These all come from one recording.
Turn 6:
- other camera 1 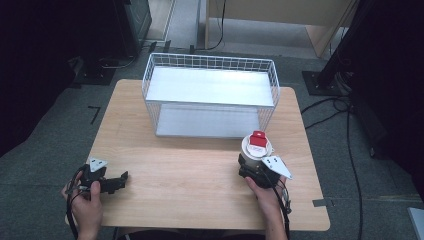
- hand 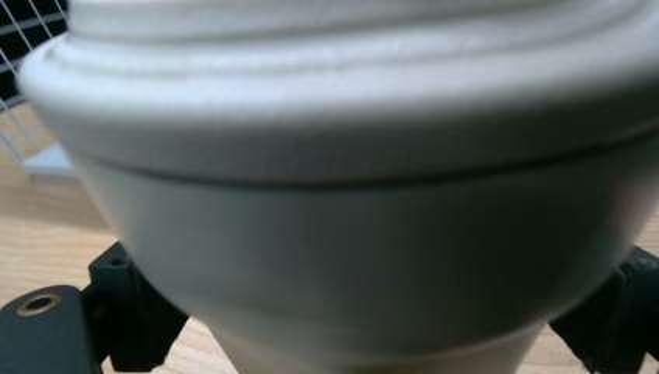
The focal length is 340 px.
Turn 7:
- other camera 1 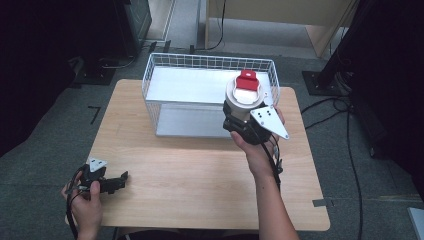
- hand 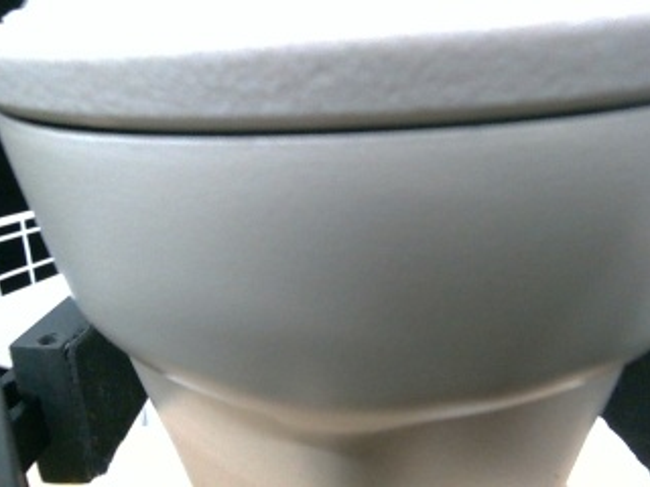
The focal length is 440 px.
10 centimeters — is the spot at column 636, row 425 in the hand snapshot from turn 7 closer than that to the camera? Yes.
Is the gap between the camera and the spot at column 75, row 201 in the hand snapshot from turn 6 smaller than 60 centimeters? Yes.
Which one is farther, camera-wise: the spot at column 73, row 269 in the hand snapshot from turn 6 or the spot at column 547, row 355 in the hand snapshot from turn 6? The spot at column 73, row 269 in the hand snapshot from turn 6 is further.
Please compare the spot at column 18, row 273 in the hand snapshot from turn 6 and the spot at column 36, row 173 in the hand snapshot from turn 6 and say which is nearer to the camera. the spot at column 18, row 273 in the hand snapshot from turn 6
